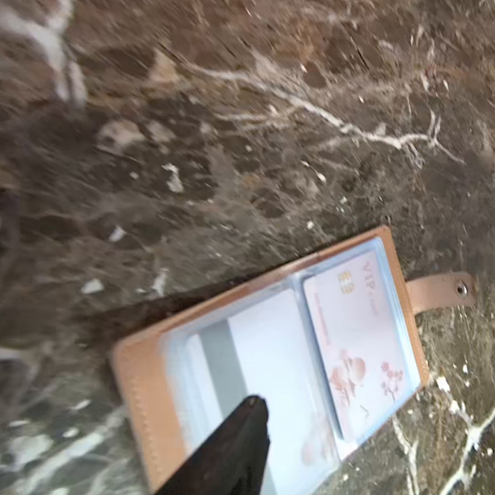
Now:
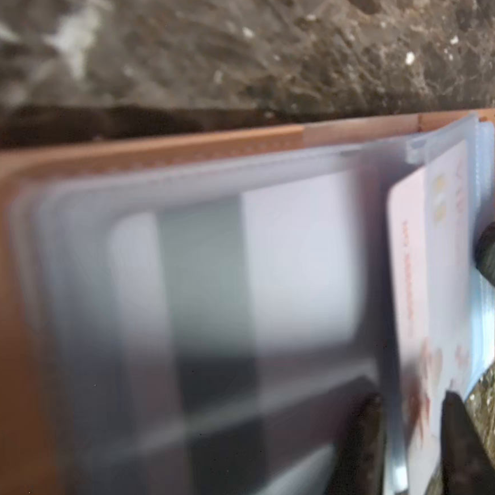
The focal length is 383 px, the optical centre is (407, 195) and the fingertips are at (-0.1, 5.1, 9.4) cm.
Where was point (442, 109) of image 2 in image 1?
[339, 241]
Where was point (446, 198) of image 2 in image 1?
[354, 281]
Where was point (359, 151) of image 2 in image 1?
[276, 285]
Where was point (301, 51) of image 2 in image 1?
[243, 250]
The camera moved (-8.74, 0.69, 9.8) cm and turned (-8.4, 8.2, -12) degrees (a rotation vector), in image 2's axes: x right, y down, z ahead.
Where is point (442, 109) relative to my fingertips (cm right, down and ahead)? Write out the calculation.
Same point in image 1: (339, 241)
Lens distortion: small
Corrected for the turn = (339, 241) rotated by (8.4, -8.2, 12) degrees = (279, 164)
Parallax in x = 279 - 442 = -163 px
Pixels from centre = 279 - 407 = -128 px
Depth = (focal length * move right - pixels from centre * move ahead) / parallax = (383 * (-8.74) - (-128) * 9.8) / (-163) = (-3347.42 - (-1254.4)) / (-163) = -2093.02 / (-163) = 12.8 cm
Right of the camera ~ 1.2 cm
Down from the camera ~ -2.7 cm
Offset = (right, down, depth) - fingertips = (1.2, -2.7, 12.8) - (-0.1, 5.1, 9.4) = (1.3, -7.8, 3.4) cm
Between the fingers? no
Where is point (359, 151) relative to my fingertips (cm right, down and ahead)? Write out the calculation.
Same point in image 1: (276, 285)
Lens distortion: small
Corrected for the turn = (276, 285) rotated by (8.4, -8.2, 12) degrees = (204, 195)
Parallax in x = 204 - 359 = -155 px
Pixels from centre = 204 - 407 = -203 px
Depth = (focal length * move right - pixels from centre * move ahead) / parallax = (383 * (-8.74) - (-203) * 9.8) / (-155) = (-3347.42 - (-1989.4)) / (-155) = -1358.02 / (-155) = 8.8 cm
Right of the camera = (x - centre x) * depth / focal length = (359 - 407) * 8.8 / 383 = -1.1 cm
Down from the camera = (y - centre y) * depth / focal length = (151 - 195) * 8.8 / 383 = -1.0 cm
Offset = (right, down, depth) - fingertips = (-1.1, -1.0, 8.8) - (-0.1, 5.1, 9.4) = (-1.0, -6.1, -0.6) cm
Between the fingers? no
